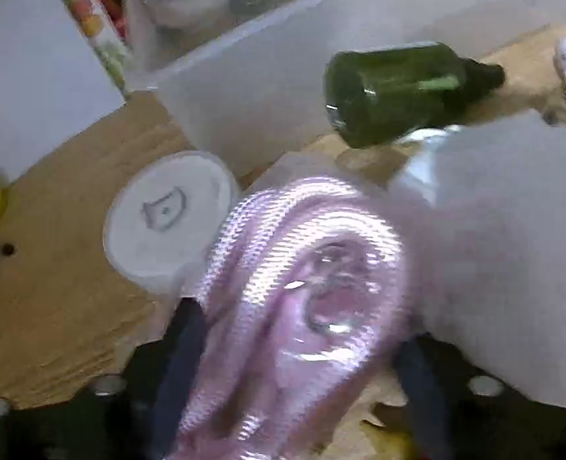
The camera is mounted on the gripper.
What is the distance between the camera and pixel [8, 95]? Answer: 9.1 inches
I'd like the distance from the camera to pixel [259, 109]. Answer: 6.8 inches
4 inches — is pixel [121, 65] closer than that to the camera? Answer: No
